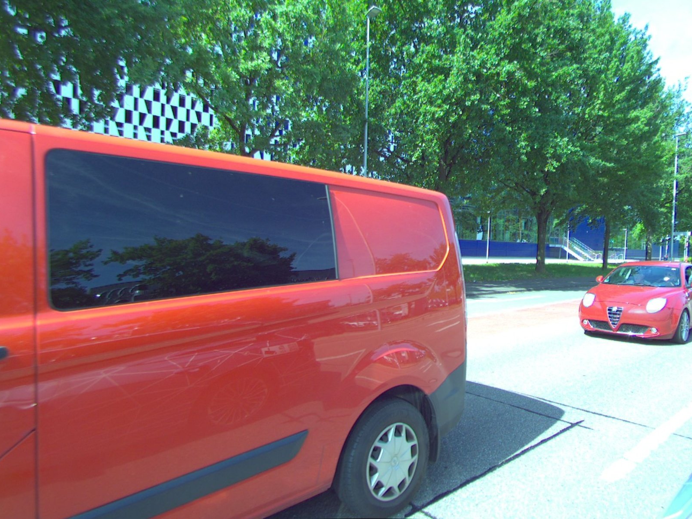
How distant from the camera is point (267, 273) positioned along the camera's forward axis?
78.9 inches

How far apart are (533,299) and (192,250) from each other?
14.4m

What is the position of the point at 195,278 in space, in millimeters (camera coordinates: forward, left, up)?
(1846, 634, -75)

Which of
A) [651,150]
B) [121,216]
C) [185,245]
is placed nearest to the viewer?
[121,216]

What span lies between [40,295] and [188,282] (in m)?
0.50

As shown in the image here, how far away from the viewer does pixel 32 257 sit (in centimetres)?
149

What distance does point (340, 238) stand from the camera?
7.71 ft

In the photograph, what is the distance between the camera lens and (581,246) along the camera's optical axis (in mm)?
59840

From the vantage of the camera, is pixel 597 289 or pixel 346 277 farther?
pixel 597 289

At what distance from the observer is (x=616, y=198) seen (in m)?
29.4

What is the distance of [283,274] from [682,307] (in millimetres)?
7960

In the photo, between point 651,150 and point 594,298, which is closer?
point 594,298

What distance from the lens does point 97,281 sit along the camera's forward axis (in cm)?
160

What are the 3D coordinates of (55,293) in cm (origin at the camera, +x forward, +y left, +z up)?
(150, 98, -11)

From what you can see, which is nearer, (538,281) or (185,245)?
(185,245)

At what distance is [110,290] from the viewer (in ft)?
5.56

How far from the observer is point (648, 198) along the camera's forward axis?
96.0ft

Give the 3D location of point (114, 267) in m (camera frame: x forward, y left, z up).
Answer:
(1.80, 0.94, -0.03)

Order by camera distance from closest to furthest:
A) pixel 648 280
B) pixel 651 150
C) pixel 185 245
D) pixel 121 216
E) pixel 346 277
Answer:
1. pixel 121 216
2. pixel 185 245
3. pixel 346 277
4. pixel 648 280
5. pixel 651 150

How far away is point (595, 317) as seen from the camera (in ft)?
25.5

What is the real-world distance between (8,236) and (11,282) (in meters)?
0.15

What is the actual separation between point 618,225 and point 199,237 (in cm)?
3711

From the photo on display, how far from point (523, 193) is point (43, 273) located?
2694 centimetres
